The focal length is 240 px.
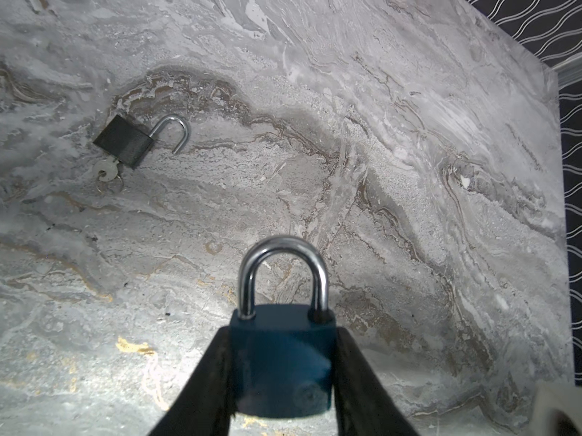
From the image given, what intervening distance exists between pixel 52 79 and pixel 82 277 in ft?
0.477

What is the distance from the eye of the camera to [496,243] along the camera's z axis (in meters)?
0.391

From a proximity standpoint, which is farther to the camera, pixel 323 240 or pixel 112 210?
pixel 323 240

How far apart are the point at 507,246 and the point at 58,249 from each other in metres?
0.563

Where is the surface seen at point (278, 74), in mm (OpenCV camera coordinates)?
(-14, -147, 258)

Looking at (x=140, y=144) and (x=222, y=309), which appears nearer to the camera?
(x=140, y=144)

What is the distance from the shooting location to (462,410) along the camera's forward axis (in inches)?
13.10

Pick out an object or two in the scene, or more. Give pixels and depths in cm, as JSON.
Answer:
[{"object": "black padlock", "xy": [126, 142], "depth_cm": 18.8}, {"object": "blue padlock", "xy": [282, 362], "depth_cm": 8.1}, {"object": "marble table", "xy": [433, 189], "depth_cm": 34.3}]

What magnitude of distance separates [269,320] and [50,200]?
0.199 metres

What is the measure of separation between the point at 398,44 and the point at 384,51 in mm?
34

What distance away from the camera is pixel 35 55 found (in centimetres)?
17.6

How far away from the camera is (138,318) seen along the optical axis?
195mm

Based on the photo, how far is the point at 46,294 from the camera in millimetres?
173

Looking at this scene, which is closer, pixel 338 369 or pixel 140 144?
pixel 338 369

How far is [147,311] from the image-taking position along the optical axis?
197mm

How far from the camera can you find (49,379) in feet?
0.564

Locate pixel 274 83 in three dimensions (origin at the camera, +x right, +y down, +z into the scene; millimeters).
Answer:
(-19, -136, 256)

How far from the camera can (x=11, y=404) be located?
164 millimetres
